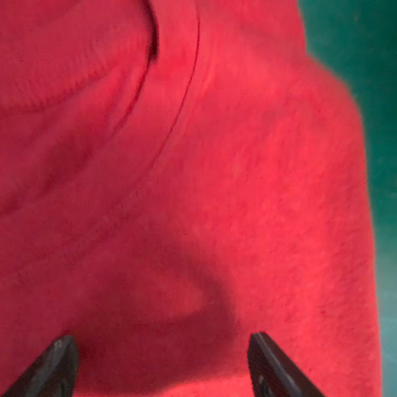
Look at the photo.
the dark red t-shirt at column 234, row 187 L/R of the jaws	Right.
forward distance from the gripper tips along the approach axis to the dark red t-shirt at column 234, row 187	3 cm.
